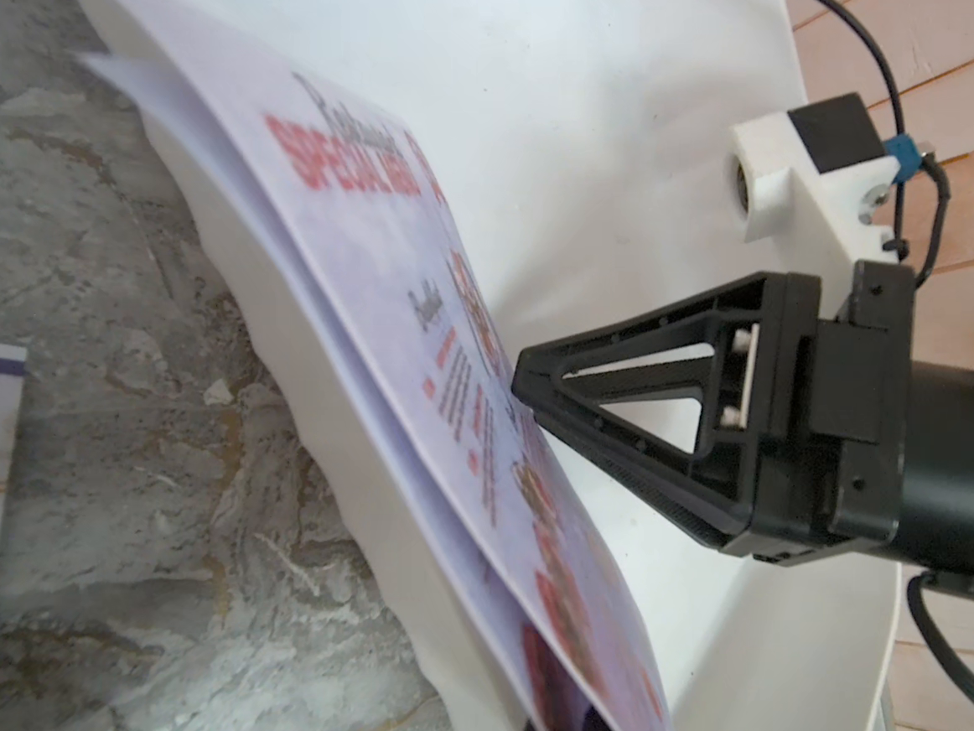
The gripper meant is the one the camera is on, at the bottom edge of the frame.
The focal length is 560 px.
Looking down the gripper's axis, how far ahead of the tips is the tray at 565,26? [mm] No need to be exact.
Approximately 212 mm.

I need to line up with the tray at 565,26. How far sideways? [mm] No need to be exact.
Left: 2 mm.

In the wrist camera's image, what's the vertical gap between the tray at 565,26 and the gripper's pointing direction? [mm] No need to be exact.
Up: 115 mm.

